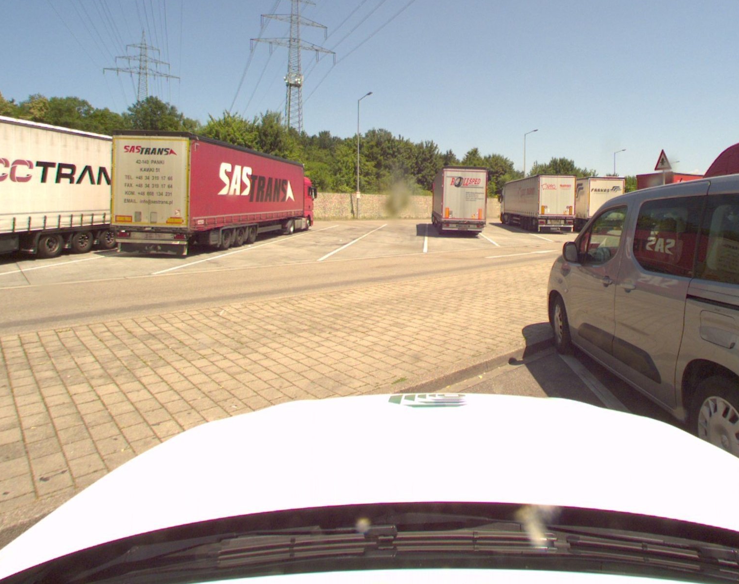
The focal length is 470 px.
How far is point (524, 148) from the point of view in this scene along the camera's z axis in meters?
64.8

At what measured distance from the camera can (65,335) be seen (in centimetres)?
591

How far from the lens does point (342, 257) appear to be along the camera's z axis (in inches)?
674

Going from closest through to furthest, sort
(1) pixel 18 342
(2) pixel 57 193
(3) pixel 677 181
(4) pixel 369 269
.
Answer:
(3) pixel 677 181 < (1) pixel 18 342 < (4) pixel 369 269 < (2) pixel 57 193

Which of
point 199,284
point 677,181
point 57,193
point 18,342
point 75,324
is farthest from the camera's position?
point 57,193

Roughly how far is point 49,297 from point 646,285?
10257 mm

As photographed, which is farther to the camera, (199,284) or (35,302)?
(199,284)

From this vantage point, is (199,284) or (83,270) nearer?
(199,284)

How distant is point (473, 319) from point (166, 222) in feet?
40.9

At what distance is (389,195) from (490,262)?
38.5 metres

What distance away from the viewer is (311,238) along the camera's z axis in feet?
81.7

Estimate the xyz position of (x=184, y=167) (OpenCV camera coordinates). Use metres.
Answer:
(-5.68, -3.86, 15.07)

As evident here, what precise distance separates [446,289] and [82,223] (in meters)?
13.9

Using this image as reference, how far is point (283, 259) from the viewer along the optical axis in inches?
639

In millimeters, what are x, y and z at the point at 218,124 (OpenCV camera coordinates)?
(-14031, -15585, 44528)

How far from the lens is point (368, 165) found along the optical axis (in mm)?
52581

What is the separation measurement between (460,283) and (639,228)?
19.7 feet

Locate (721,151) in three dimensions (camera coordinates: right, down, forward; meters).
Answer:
(5.06, -1.94, 6.07)

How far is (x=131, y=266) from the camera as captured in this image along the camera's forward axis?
47.4 feet

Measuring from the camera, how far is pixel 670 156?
49.2 ft

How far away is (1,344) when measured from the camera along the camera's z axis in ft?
18.4

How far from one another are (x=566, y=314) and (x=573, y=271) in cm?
66

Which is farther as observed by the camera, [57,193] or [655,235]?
[57,193]
